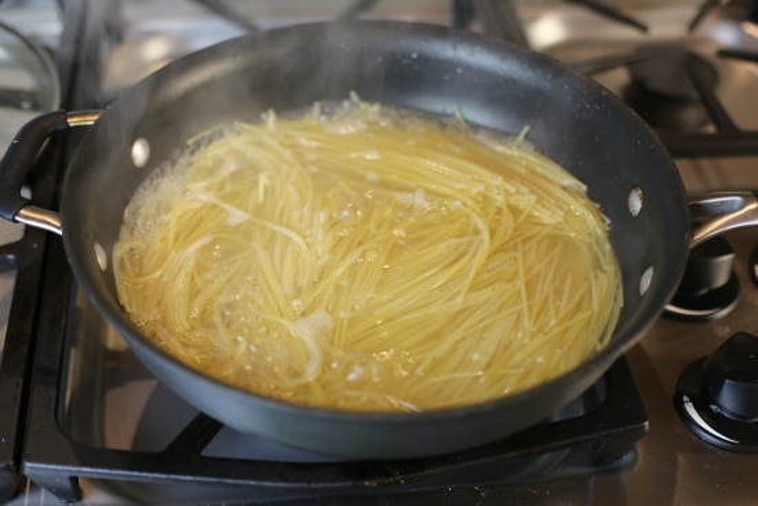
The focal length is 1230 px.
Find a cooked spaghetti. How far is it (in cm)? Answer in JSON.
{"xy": [370, 262], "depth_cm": 62.2}
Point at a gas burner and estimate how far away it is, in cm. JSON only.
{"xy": [669, 88], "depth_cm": 74.0}
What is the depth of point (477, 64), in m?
0.68
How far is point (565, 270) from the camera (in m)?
0.63
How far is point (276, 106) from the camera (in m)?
0.70
